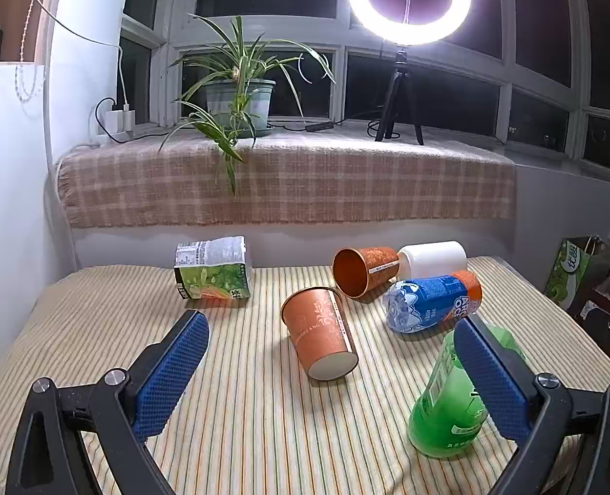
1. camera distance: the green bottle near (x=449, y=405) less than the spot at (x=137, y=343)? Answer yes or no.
yes
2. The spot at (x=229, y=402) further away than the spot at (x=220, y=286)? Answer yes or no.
no
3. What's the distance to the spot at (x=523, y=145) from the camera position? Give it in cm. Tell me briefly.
Somewhere near 126.6 cm.
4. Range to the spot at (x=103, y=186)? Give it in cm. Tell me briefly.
I'd estimate 44.6 cm.
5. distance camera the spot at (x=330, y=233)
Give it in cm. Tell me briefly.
53.7 cm.
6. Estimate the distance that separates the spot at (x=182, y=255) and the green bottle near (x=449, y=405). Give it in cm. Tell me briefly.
Just about 34.5 cm.
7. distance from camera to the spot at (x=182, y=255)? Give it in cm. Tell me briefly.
Somewhere near 37.5 cm.
